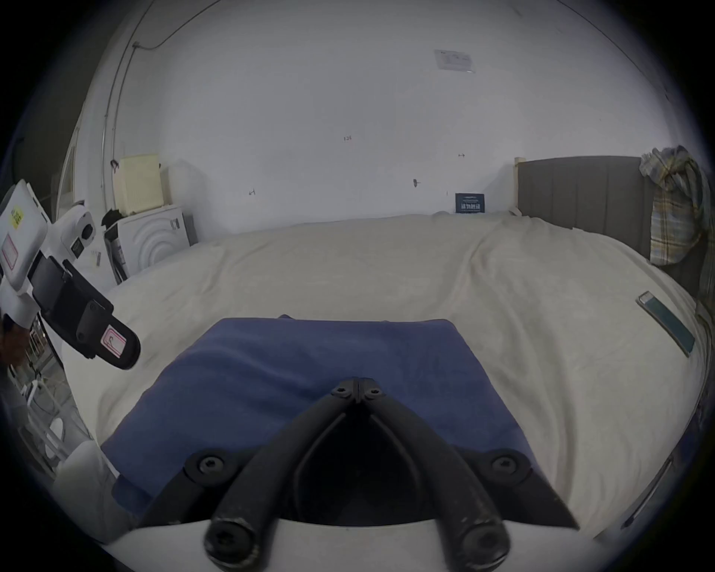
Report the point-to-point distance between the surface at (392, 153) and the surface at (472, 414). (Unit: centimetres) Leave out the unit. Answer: 118.2
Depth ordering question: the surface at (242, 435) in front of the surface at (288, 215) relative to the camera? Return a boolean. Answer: True
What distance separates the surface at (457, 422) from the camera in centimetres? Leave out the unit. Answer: 8.3
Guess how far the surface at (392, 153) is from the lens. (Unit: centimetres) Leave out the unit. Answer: 97.2
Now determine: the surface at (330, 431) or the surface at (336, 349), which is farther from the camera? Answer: surface at (336, 349)
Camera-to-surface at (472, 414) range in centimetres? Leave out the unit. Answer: 8.5
